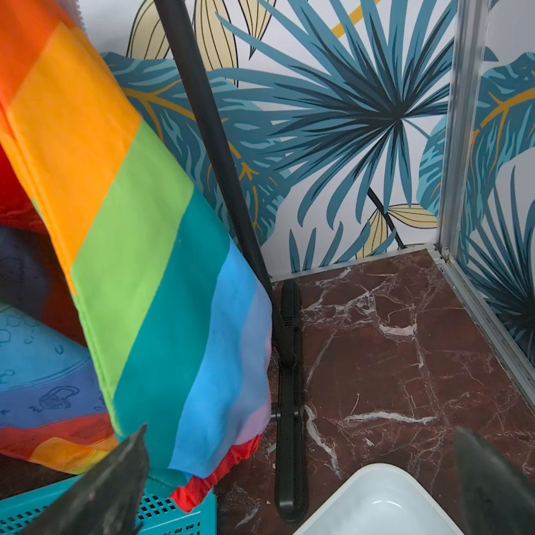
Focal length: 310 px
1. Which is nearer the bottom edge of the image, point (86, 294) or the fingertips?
The fingertips
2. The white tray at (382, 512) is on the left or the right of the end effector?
Right
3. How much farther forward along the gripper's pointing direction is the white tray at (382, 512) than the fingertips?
About 15.1 centimetres
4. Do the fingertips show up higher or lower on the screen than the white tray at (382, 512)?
Higher
